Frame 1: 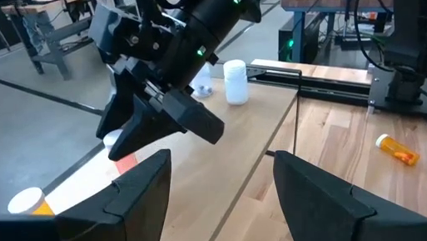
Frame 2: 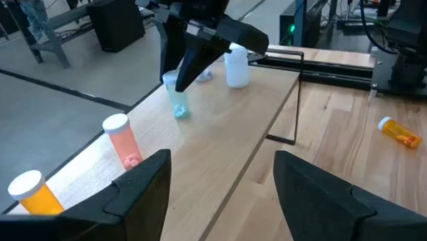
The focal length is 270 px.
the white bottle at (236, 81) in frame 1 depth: 0.4 metres
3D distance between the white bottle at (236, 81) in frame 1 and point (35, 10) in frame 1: 3.2 metres
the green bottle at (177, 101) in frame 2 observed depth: 0.4 metres
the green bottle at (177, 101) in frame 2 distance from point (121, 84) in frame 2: 2.4 metres
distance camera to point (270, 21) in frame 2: 3.4 metres
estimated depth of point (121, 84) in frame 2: 2.6 metres
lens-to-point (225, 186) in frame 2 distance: 0.3 metres
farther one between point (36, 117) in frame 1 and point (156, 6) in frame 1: Point (36, 117) in frame 1
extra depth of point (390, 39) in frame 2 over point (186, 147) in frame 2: 0.2 metres
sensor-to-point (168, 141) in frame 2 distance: 0.3 metres
